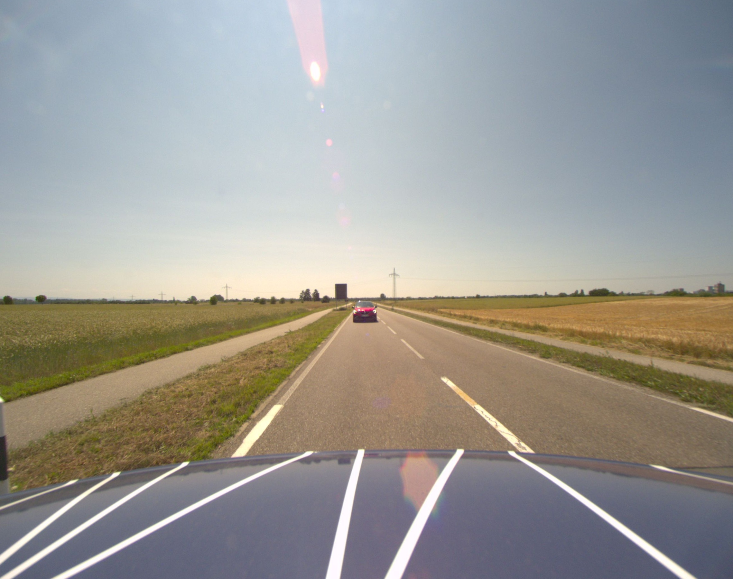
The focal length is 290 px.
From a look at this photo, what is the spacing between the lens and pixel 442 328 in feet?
55.5

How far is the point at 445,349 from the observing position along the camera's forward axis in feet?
31.8

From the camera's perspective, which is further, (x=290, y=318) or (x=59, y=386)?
(x=290, y=318)

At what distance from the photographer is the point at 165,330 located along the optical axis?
13484 millimetres

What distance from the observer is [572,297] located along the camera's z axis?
80534 mm

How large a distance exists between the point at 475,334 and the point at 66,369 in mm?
14899

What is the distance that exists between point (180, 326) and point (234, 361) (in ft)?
27.4

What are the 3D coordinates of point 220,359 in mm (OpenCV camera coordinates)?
(-5053, 2406, 9898)

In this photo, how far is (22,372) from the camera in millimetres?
7704

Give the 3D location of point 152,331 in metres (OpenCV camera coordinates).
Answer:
(-10.03, 1.97, 13.41)

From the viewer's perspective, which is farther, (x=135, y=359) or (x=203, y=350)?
(x=203, y=350)

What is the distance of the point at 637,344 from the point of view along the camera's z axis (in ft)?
41.0

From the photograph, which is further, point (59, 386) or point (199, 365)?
point (199, 365)

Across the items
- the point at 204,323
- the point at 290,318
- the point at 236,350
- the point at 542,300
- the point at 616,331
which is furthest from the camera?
the point at 542,300

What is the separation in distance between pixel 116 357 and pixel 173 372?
4.01 m

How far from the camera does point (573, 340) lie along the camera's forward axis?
14738mm

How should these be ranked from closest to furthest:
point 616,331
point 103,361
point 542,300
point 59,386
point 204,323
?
point 59,386 → point 103,361 → point 616,331 → point 204,323 → point 542,300

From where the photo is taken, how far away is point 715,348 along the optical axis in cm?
1000

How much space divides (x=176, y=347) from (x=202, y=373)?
25.4 feet

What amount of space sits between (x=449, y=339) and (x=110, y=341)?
43.0ft

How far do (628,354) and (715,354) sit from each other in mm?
2186

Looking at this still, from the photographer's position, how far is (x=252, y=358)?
9242 millimetres

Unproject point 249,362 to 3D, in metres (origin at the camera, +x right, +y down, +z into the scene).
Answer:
(-3.59, 2.23, 8.79)
